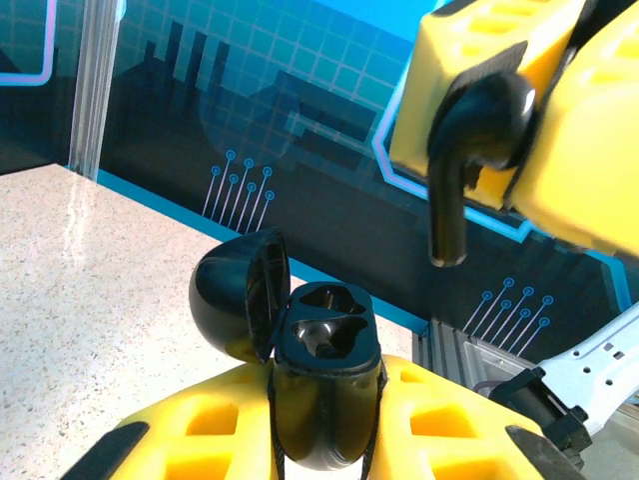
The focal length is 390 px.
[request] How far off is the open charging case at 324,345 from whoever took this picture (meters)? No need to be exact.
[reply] Approximately 0.08 m.
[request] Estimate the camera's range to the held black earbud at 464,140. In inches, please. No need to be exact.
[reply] Estimated at 2 in.
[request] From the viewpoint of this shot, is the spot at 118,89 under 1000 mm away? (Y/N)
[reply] Y.
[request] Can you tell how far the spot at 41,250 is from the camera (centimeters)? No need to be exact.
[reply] Around 50 cm.
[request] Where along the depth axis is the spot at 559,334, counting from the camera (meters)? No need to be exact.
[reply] About 0.68 m.
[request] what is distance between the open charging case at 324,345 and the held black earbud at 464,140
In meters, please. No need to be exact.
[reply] Around 0.05 m.
